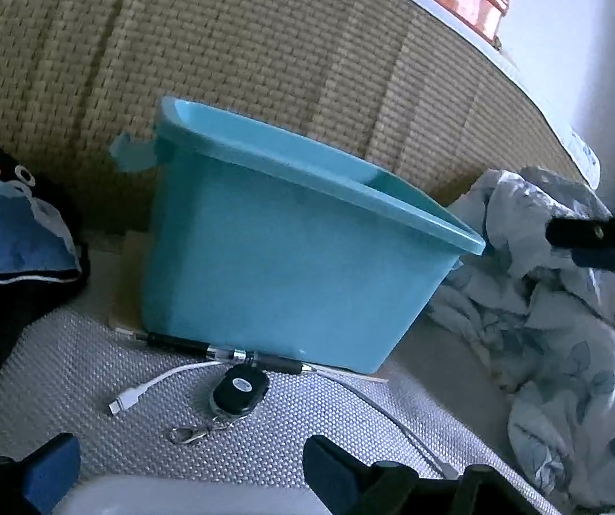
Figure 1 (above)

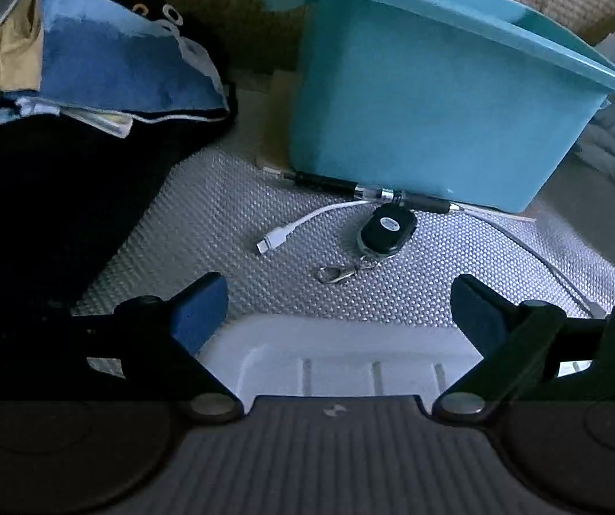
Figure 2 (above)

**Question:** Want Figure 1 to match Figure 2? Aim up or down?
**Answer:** Down.

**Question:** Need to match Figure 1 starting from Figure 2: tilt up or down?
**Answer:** Up.

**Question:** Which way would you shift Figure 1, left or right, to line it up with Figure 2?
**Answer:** Right.

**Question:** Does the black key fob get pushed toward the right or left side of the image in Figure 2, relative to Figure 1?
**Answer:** Right.

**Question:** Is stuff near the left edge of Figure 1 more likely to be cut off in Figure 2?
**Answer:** No.

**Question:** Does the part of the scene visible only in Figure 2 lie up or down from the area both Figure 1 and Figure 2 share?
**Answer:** Down.

